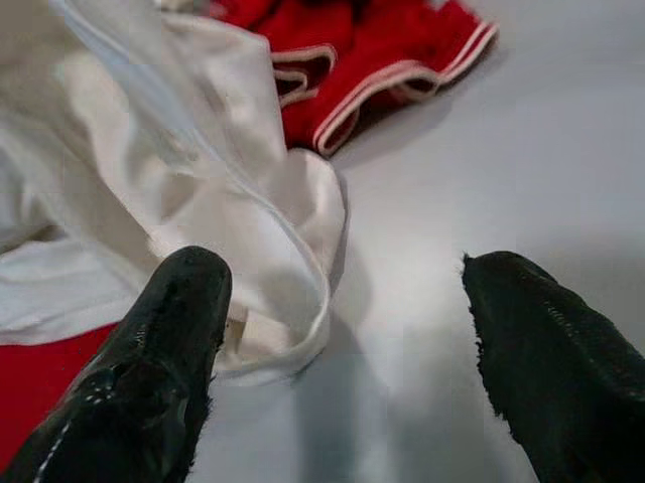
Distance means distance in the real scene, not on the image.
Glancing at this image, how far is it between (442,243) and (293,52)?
0.15 metres

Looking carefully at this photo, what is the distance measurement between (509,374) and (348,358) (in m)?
0.07

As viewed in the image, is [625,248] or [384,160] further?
[384,160]

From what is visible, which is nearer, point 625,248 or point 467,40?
point 625,248

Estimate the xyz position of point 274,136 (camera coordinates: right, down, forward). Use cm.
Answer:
(-2.2, -4.7, 18.6)

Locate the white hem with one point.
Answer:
[293,303]

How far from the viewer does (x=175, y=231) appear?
0.473 ft

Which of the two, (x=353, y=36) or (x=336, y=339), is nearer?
(x=336, y=339)

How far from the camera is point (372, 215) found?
17.6 centimetres

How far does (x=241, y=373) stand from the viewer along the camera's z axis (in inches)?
5.57

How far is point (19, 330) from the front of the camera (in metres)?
0.17

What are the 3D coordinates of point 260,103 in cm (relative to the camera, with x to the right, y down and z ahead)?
(-2.8, -6.2, 18.5)

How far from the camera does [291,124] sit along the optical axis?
0.726 feet

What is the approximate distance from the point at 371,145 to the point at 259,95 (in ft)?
0.20

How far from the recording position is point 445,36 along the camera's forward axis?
0.693ft

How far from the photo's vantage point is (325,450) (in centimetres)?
11.9

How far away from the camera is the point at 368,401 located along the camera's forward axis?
0.408 ft

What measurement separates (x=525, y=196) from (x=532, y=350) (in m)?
0.09
